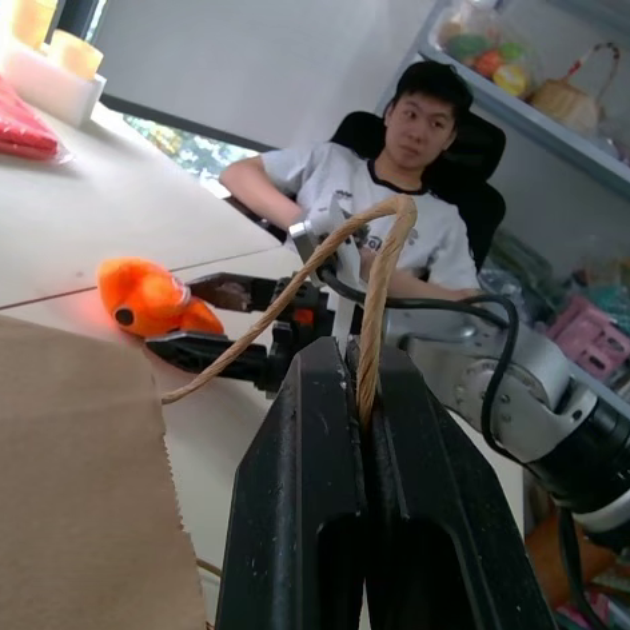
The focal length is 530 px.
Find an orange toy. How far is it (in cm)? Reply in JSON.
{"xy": [148, 303], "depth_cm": 34.8}
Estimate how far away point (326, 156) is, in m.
1.17
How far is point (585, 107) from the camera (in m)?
1.21
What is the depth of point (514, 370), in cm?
29.6
